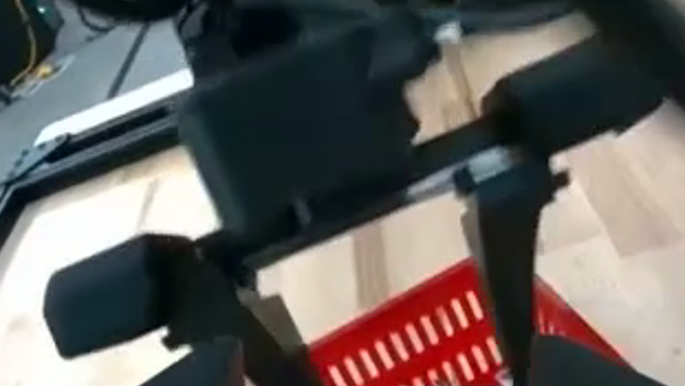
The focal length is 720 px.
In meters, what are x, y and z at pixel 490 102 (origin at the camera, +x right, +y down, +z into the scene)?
(0.042, -0.025, 0.206)

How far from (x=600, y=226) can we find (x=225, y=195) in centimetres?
24.7

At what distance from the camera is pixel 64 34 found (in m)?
4.626

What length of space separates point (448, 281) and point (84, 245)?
355 mm

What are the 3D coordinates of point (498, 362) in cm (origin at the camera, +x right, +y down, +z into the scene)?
(6.6, 7.2, 29.9)

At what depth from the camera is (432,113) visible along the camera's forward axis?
502 millimetres

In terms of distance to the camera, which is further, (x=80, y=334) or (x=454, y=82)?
(x=454, y=82)

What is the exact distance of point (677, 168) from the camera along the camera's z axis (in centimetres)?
36.7

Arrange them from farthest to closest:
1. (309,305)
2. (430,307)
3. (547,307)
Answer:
1. (309,305)
2. (430,307)
3. (547,307)

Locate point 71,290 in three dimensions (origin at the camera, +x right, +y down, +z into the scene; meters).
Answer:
(-0.077, 0.028, 0.200)

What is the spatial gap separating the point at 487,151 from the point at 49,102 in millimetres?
3953

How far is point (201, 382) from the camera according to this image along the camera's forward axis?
3.31 inches

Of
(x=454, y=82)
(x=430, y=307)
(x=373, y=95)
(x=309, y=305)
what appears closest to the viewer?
(x=373, y=95)

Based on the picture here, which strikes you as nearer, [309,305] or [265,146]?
[265,146]

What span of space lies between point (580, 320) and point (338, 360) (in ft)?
0.311

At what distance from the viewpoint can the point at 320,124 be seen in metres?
0.157

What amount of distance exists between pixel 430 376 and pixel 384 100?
169mm

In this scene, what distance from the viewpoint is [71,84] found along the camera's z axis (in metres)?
3.881

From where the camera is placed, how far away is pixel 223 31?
19.7 centimetres

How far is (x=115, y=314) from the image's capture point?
0.653ft

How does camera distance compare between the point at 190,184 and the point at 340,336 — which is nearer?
the point at 340,336

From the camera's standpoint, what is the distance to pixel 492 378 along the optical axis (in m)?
0.296

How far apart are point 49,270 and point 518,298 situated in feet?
1.395
